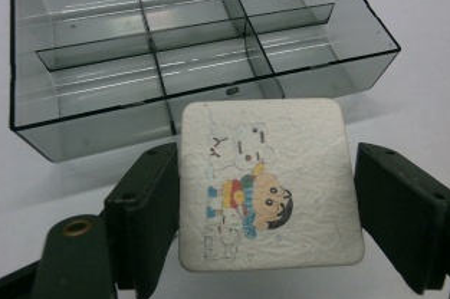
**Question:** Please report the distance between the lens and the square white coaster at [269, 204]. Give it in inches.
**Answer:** Approx. 3.6 in

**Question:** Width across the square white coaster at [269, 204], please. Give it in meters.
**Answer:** Approx. 0.052 m

